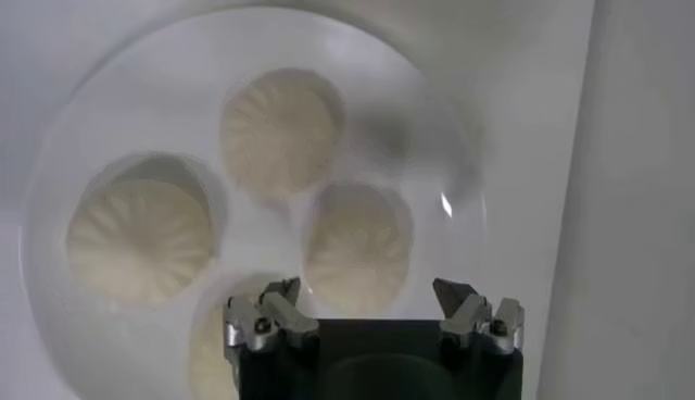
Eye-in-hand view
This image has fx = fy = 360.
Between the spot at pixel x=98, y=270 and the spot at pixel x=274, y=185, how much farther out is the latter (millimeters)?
56 mm.
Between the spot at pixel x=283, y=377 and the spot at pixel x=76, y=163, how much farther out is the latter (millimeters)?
91 mm.
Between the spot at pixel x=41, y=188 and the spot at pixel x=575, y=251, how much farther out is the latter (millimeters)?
112 mm.
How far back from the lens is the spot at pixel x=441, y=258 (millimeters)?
297 mm.
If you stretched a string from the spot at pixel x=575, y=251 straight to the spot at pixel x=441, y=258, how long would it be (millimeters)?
134 mm.
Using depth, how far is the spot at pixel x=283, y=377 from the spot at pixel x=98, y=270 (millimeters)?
146 mm.
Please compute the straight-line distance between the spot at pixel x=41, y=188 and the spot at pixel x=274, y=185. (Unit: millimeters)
139 mm.
